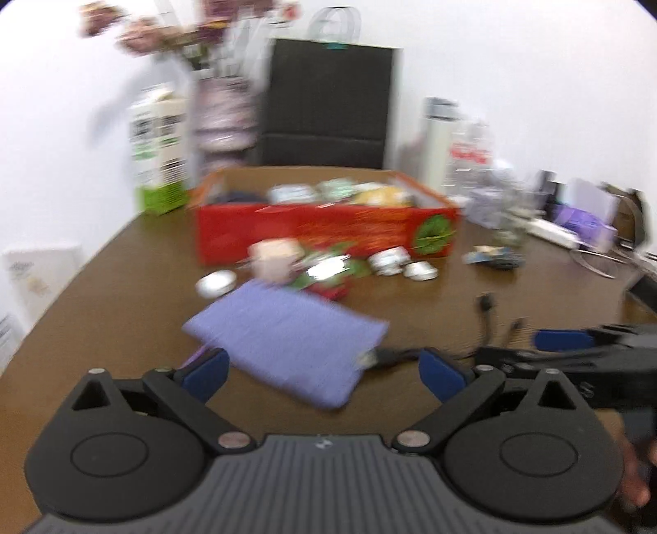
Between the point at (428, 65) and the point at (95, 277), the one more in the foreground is the point at (95, 277).
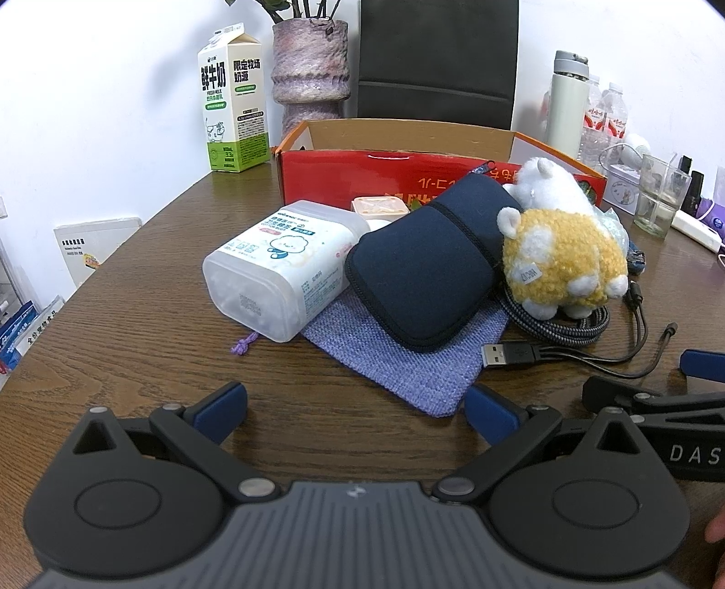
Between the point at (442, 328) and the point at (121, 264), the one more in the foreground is the point at (442, 328).
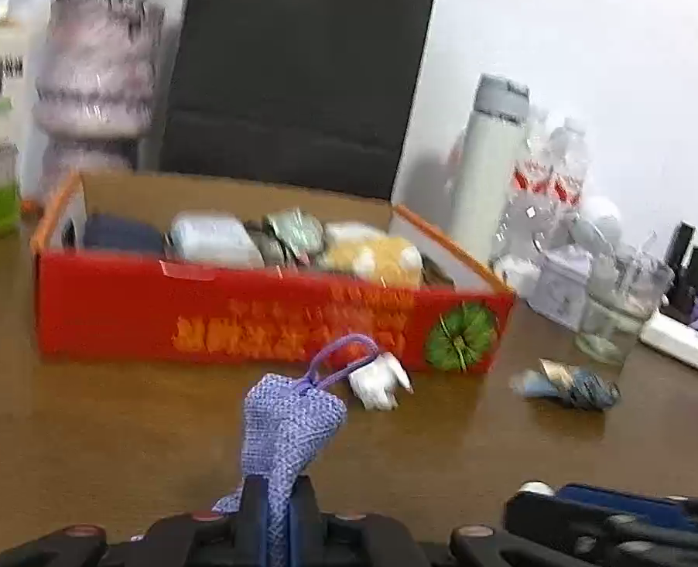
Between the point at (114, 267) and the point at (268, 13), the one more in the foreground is the point at (114, 267).
